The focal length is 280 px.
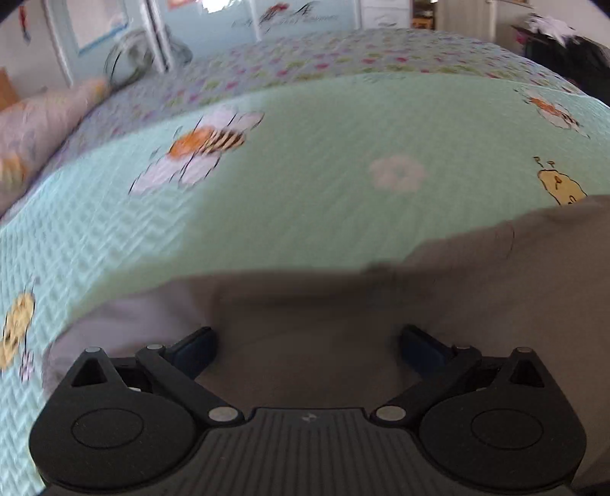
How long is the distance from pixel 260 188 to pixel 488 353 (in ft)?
0.64

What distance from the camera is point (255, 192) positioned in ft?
0.72

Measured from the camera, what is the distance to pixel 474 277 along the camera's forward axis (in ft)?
0.48

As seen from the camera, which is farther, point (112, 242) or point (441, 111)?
point (441, 111)

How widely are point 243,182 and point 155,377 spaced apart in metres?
0.19

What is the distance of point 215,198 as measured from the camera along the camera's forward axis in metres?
0.22

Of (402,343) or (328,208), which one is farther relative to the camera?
(328,208)

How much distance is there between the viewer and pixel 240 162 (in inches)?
9.81

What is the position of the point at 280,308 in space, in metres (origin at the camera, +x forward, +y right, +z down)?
(0.145, -0.014, 0.023)

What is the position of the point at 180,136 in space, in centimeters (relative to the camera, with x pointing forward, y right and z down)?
(31.8, -16.6, -16.5)

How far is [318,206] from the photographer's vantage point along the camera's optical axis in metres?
0.20

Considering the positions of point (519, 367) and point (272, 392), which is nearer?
point (519, 367)

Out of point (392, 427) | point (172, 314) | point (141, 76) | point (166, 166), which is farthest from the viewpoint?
point (141, 76)

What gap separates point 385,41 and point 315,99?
563 mm

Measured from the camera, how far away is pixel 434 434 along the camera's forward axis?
5.0 centimetres

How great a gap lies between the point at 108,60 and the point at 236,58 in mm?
1508

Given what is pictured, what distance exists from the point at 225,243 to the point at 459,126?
27.2cm

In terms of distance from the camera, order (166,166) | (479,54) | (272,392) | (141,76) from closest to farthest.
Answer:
(272,392)
(166,166)
(479,54)
(141,76)

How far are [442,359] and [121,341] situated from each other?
6.86 inches

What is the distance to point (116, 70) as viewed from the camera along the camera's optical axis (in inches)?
50.00

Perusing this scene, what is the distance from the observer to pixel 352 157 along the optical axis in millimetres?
232

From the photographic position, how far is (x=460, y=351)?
0.295ft

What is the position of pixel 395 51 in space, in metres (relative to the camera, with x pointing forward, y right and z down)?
(0.522, 0.210, -0.510)
